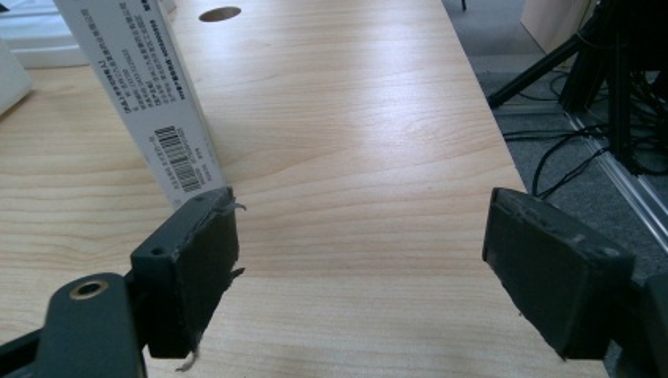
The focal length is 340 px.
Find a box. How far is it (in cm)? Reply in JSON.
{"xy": [118, 27], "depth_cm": 11.6}
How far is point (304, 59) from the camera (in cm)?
29.0
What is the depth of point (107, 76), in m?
0.125
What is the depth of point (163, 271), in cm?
6.4
